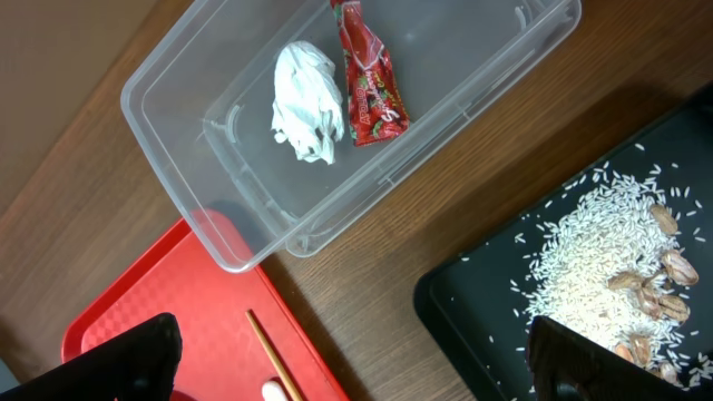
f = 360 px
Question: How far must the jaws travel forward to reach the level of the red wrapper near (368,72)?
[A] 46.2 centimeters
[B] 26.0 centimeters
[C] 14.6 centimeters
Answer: [B]

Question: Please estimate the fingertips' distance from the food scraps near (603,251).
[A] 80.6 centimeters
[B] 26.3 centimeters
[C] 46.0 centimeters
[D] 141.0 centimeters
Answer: [B]

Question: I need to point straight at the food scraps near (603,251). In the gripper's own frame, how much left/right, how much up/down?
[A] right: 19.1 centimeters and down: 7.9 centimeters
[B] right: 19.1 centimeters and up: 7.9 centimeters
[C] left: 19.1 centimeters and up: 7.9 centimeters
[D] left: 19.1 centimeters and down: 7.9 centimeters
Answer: [A]

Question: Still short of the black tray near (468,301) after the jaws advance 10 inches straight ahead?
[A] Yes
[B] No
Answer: [B]

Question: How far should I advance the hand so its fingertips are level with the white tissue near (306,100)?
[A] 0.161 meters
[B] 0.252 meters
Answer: [B]

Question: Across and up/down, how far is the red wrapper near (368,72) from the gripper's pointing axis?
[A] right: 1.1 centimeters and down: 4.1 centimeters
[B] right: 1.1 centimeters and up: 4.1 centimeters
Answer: [B]

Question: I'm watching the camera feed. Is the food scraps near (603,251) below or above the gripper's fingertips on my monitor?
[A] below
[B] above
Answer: [B]

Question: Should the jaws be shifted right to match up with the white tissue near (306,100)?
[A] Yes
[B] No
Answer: [B]

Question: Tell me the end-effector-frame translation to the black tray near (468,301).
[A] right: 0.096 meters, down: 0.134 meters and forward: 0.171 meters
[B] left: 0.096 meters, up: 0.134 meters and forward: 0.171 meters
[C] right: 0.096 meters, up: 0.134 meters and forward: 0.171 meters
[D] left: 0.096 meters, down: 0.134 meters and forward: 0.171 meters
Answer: [A]

